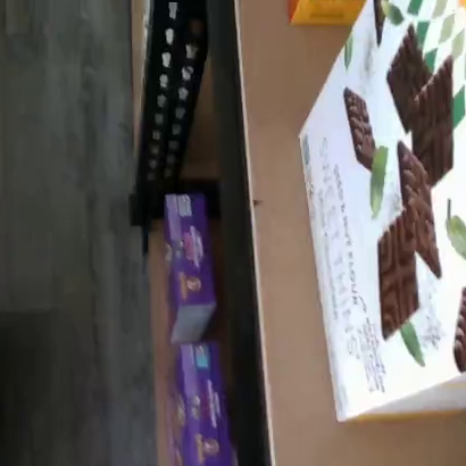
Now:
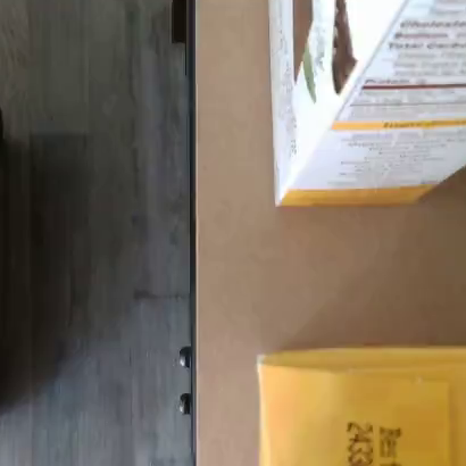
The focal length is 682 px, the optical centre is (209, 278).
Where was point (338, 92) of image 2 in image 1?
[461, 370]
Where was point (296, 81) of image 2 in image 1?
[386, 339]
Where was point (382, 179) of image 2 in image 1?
[441, 405]
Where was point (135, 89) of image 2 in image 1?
[96, 269]
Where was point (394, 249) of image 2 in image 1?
[438, 456]
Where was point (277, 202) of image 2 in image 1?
[342, 418]
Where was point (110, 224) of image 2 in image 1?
[71, 399]
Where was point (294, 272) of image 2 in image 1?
out of view
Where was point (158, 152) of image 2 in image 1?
[118, 327]
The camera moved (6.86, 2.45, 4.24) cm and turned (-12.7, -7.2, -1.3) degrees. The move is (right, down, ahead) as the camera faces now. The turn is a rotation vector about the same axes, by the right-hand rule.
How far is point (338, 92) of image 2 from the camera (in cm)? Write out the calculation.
Match in image 1: (461, 370)
Lens distortion: small
Without the rotation = (461, 370) rotated by (12.7, 7.2, 1.3) degrees = (561, 226)
Parallax in x = 561 - 338 = 223 px
Pixels from centre = 561 - 209 = 352 px
Depth = (focal length * move right - pixels from centre * move ahead) / parallax = (682 * 6.86 - 352 * 4.24) / 223 = (4678.52 - 1492.48) / 223 = 3186.04 / 223 = 14.3 cm
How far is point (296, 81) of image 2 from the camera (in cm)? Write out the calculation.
Match in image 1: (386, 339)
Lens distortion: small
Without the rotation = (386, 339) rotated by (12.7, 7.2, 1.3) degrees = (483, 192)
Parallax in x = 483 - 296 = 187 px
Pixels from centre = 483 - 209 = 274 px
Depth = (focal length * move right - pixels from centre * move ahead) / parallax = (682 * 6.86 - 274 * 4.24) / 187 = (4678.52 - 1161.76) / 187 = 3516.76 / 187 = 18.8 cm
